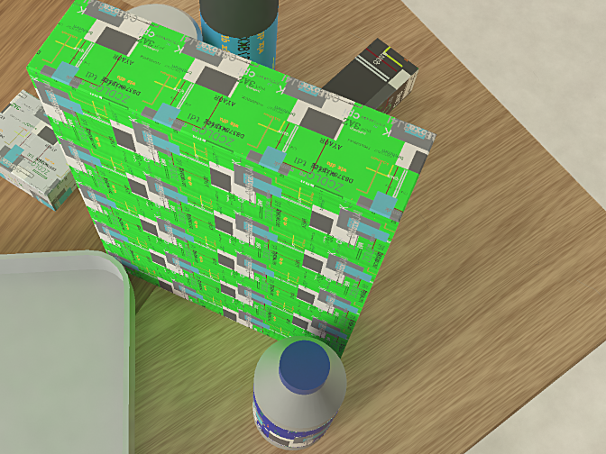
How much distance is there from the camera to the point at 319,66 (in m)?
0.706

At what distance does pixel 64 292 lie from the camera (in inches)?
23.48

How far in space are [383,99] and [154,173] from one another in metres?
0.289

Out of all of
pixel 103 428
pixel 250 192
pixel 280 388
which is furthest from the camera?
pixel 103 428

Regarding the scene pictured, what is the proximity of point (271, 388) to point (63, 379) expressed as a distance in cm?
18.8

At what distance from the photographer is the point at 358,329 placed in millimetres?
604

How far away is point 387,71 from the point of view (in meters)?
0.662

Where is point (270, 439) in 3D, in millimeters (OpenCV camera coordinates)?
(-24, 152, 548)

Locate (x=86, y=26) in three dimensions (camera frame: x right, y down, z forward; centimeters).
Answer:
(-10.9, -10.1, 38.2)

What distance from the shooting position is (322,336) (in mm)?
539

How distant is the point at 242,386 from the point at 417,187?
0.226 metres

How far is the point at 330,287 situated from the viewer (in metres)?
0.453

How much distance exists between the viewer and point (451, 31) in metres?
1.705

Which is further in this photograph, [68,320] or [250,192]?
[68,320]

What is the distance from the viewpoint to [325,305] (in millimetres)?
483

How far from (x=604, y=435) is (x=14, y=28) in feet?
3.822
